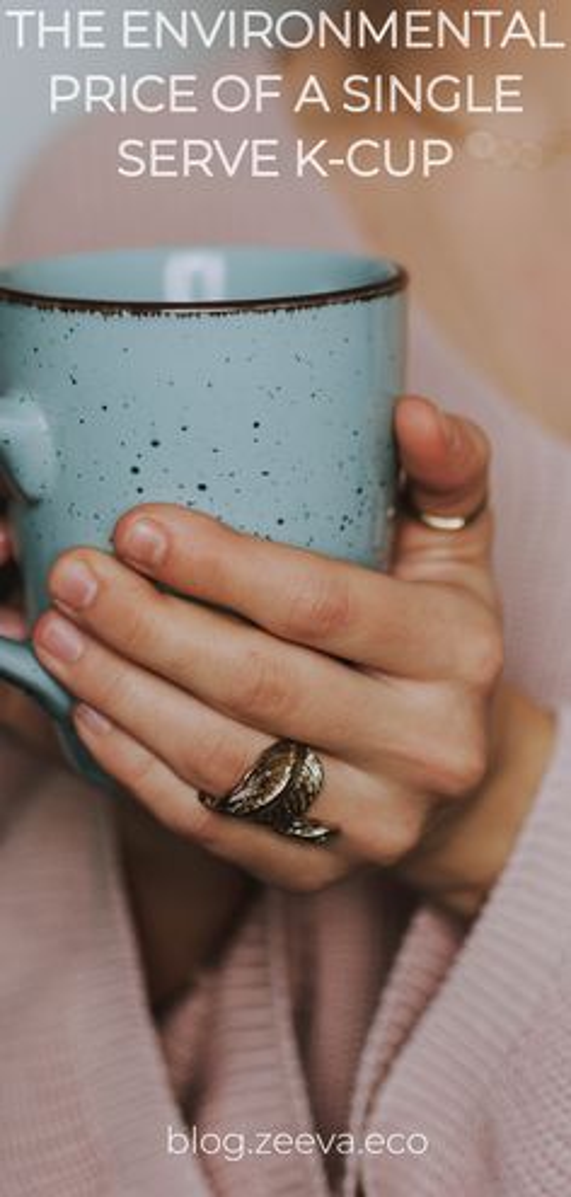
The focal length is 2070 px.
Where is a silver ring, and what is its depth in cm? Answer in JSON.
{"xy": [279, 794], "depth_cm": 40.8}
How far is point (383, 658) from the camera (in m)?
0.405
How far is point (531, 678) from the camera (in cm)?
53.4
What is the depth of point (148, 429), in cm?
37.4
